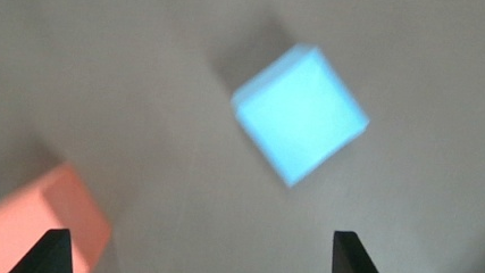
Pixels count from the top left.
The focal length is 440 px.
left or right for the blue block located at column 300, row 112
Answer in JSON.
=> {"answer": "right"}
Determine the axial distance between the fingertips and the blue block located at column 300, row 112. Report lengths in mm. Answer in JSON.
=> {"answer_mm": 110}
